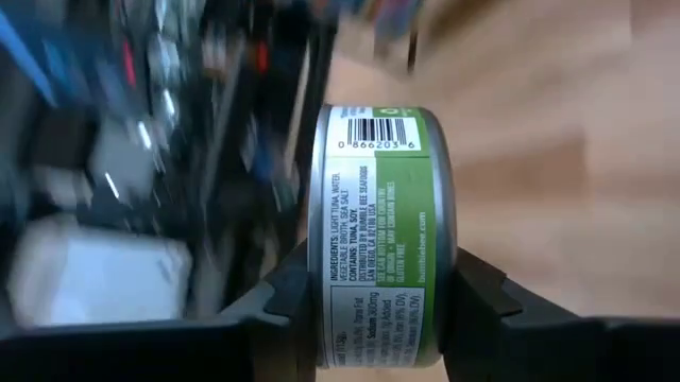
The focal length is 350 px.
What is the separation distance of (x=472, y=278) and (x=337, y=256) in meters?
0.03

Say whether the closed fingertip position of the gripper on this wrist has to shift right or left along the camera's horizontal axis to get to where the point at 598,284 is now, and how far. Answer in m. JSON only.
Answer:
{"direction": "right", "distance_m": 0.112}

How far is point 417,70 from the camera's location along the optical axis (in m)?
0.37

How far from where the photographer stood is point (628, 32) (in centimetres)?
18.1

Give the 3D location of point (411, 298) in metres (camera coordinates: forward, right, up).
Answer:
(0.079, 0.015, -0.024)

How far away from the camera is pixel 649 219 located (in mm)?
154

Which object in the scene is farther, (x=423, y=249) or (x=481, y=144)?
(x=481, y=144)

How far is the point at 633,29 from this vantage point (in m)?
0.18

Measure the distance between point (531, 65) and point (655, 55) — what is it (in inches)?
2.84

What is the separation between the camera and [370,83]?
0.47 meters

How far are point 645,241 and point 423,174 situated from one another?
0.14 m

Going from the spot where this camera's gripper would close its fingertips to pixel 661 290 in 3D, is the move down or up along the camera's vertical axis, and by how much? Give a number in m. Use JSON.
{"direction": "down", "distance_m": 0.023}

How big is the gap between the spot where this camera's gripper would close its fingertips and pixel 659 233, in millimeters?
133

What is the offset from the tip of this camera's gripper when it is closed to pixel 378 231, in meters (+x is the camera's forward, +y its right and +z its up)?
(-0.030, -0.003, 0.009)

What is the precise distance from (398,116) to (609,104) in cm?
15.5

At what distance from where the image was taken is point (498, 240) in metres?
0.22

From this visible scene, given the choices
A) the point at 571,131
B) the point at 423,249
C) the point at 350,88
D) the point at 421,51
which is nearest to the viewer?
the point at 423,249

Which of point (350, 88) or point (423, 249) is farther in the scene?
point (350, 88)

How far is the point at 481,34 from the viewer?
0.28 meters

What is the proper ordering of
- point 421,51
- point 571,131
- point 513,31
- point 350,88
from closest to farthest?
point 571,131 < point 513,31 < point 421,51 < point 350,88

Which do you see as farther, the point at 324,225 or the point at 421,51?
the point at 421,51

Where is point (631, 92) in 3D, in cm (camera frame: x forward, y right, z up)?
(17.3, 14.4, 5.0)

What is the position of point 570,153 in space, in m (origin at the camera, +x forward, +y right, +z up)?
(0.194, 0.127, 0.022)

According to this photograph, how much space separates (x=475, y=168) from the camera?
25.7 centimetres

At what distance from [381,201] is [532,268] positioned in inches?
6.30

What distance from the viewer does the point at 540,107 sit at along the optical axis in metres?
0.22
